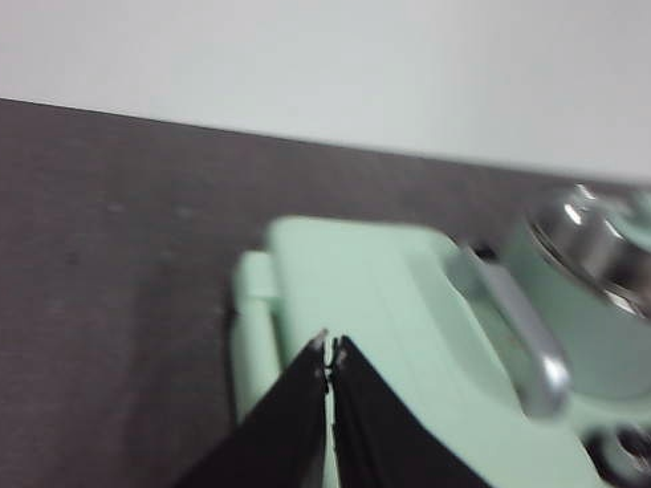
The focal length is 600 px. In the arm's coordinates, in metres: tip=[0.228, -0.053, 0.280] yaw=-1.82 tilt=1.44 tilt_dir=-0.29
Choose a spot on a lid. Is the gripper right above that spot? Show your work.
Lid: at (621, 245)
Going straight down, the gripper lands: below the image
Error right in the image ~ 0.245 m
Error up in the image ~ 0.288 m
Image right, in the arm's axes = (cos(yaw), sin(yaw)) = (cos(-1.82), sin(-1.82)) = (-0.247, -0.969)
Image up, in the arm's axes = (-sin(yaw), cos(yaw)) = (0.969, -0.247)
Move = error right * image right + error up * image up = 0.245 * (-0.247, -0.969) + 0.288 * (0.969, -0.247) = (0.219, -0.309) m
Goal = tip + move = (0.228, -0.053) + (0.219, -0.309) = (0.447, -0.362) m
Distance to move = sqrt(0.219**2 + (-0.309)**2) = 0.379 m
Lined up (within 0.02 m)? 0.379 >= 0.02, so no
